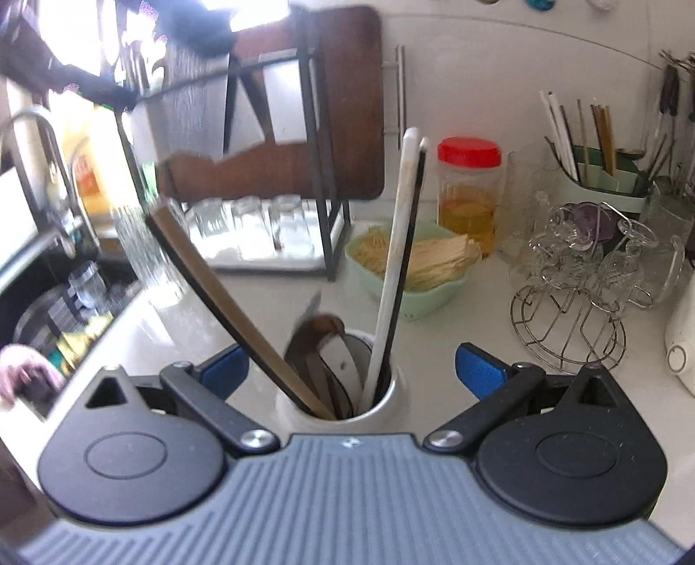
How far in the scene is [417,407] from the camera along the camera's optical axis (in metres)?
0.284

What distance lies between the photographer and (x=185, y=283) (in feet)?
1.469

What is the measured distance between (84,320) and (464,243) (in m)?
0.731

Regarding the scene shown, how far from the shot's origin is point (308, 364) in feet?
0.545

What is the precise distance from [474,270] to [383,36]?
374mm

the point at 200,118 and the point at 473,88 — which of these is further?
the point at 473,88

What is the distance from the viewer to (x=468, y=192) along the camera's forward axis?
0.409m

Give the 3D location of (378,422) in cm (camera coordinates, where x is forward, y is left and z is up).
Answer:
(15.8, -1.3, -8.1)

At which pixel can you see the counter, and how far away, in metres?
[456, 321], 0.369 metres

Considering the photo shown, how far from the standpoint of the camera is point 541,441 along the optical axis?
1.95 inches

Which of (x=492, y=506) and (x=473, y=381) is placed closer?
(x=492, y=506)

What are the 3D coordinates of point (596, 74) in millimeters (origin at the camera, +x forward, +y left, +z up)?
(323, -383, 315)

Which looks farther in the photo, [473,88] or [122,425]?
[473,88]

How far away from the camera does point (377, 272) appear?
0.380m

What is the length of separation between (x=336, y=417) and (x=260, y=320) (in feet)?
0.827

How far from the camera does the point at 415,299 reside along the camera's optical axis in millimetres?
324

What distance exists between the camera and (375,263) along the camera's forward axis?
38.5 centimetres

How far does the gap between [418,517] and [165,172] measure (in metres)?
0.572
